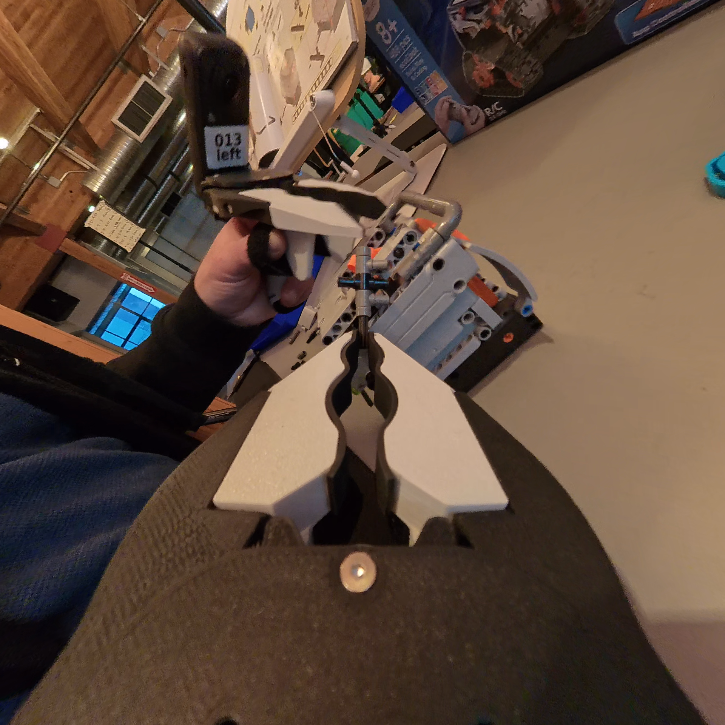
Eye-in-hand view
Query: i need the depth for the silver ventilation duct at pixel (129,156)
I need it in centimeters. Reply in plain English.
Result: Along the camera's viewing axis, the silver ventilation duct at pixel (129,156) is 380.4 cm out.
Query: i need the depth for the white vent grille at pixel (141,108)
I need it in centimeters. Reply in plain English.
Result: Along the camera's viewing axis, the white vent grille at pixel (141,108) is 364.4 cm out.
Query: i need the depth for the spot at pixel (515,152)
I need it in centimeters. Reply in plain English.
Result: Along the camera's viewing axis, the spot at pixel (515,152) is 31.3 cm out.
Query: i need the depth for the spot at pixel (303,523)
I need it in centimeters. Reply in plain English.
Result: Along the camera's viewing axis, the spot at pixel (303,523) is 7.1 cm out.
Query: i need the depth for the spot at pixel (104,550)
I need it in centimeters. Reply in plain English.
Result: Along the camera's viewing axis, the spot at pixel (104,550) is 16.9 cm out.
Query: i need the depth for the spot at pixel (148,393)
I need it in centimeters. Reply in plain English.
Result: Along the camera's viewing axis, the spot at pixel (148,393) is 33.2 cm out.
